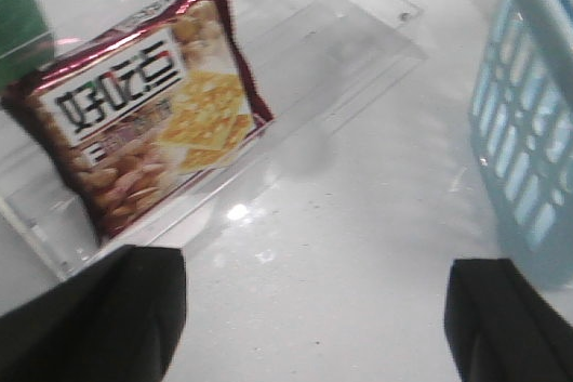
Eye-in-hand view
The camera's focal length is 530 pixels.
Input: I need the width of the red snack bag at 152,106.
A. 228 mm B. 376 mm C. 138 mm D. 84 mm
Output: C
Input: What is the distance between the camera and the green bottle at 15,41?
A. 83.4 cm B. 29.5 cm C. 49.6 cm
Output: B
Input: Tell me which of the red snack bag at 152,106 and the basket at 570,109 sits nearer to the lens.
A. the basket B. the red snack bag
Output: A
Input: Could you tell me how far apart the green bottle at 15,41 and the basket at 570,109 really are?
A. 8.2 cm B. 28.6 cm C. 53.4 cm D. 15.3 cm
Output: B
